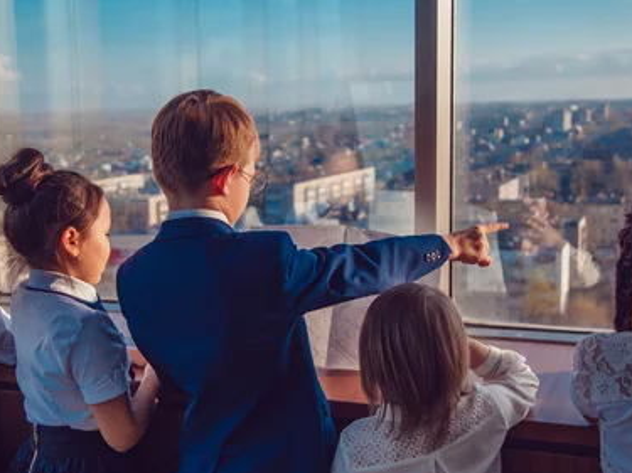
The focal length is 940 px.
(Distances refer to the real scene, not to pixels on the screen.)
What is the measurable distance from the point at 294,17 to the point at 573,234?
2.65ft

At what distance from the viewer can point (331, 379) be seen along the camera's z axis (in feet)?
5.88

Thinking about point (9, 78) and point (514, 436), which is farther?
point (9, 78)

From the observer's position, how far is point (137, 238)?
2.45 metres

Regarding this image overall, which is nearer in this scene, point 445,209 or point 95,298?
point 95,298

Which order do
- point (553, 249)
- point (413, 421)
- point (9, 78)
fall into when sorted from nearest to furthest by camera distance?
1. point (413, 421)
2. point (553, 249)
3. point (9, 78)

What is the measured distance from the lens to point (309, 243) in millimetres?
1947

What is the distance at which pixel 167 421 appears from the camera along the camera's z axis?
1.79 m

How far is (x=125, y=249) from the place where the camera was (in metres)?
2.43

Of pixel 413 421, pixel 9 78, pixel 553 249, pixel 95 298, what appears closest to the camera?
pixel 413 421

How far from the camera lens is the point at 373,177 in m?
2.14

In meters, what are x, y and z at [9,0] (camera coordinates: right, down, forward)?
(-0.86, -0.66, 2.59)

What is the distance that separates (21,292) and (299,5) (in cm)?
95

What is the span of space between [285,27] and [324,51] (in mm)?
124

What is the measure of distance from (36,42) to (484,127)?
4.19ft

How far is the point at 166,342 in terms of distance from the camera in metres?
1.46

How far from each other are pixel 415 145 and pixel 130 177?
83 centimetres

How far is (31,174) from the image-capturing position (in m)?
1.68

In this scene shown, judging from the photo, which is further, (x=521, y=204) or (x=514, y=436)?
(x=521, y=204)

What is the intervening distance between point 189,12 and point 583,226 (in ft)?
3.60

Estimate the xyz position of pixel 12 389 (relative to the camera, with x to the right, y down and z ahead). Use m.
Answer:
(-0.65, 0.33, 1.97)

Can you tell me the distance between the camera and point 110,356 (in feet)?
5.23

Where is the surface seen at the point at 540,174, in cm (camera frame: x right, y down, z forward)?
(47, -13, 202)
